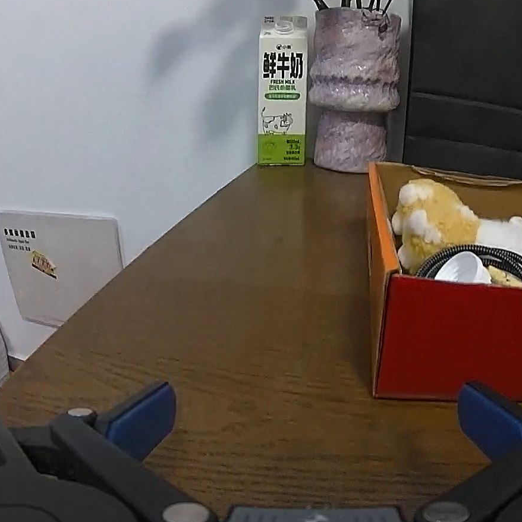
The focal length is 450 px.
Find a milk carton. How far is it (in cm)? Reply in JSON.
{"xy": [283, 42], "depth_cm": 59.1}
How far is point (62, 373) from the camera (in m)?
0.226
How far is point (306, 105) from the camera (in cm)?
63.6
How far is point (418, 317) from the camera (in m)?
0.196
